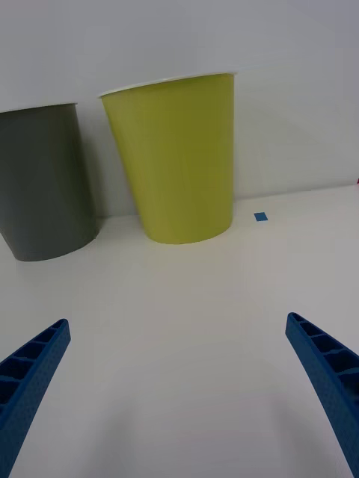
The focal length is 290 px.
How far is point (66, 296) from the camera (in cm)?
38.0
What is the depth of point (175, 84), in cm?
35.1
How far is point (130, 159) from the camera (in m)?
0.430
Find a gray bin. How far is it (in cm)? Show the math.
Pixel: (45, 198)
Endpoints: (31, 108), (52, 257)
Size in the image = √((52 − 31)² + (257 − 108)²) = 150 px
Physical size ≈ 23.1 cm
Distance from the camera = focal length × physical size / size in the image = 290 × 23.1 / 150 = 44.7 cm
